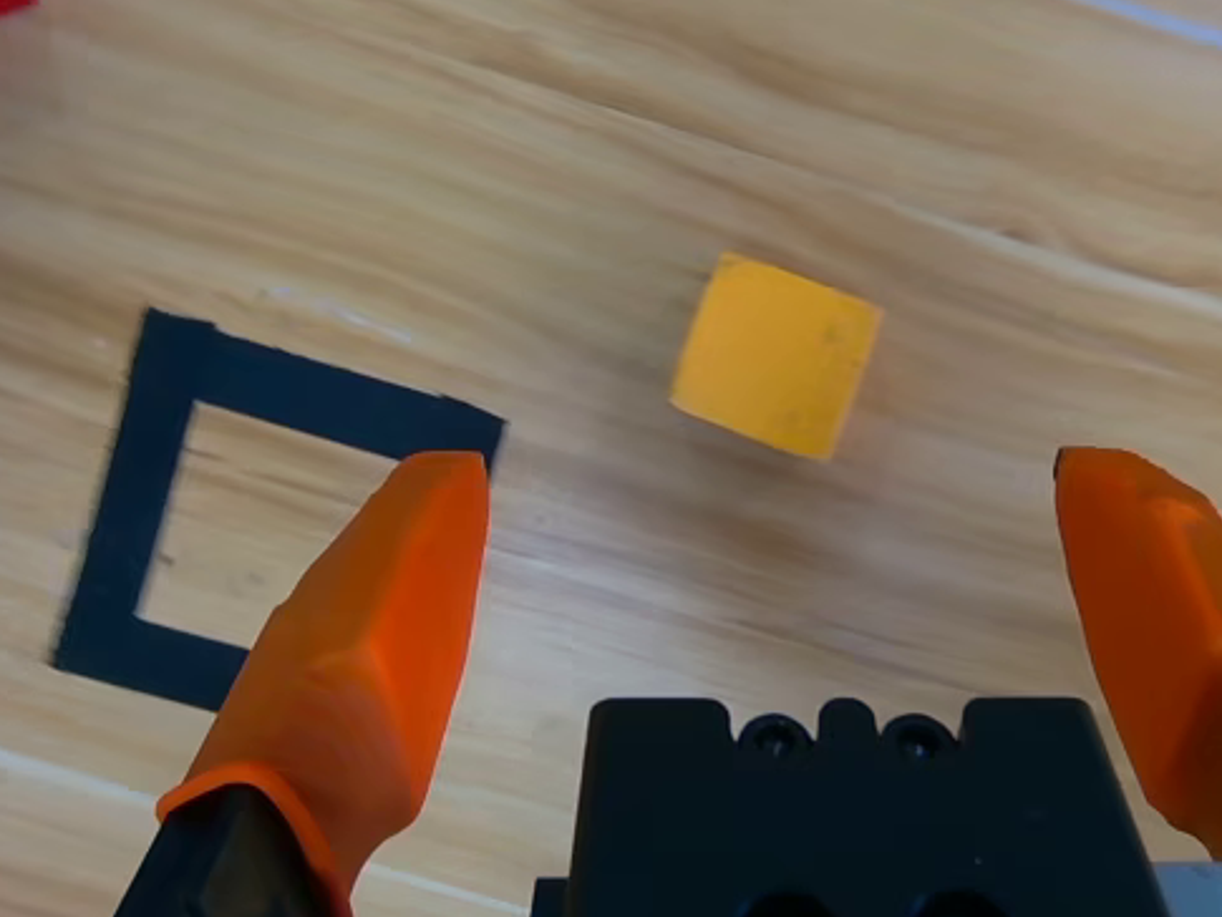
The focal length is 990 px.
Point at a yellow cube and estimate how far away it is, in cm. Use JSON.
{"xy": [779, 343], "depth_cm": 22.8}
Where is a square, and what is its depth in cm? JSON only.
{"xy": [187, 364], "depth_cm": 26.6}
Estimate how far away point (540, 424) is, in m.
0.268
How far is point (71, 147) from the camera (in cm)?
26.3
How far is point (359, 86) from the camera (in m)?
0.263
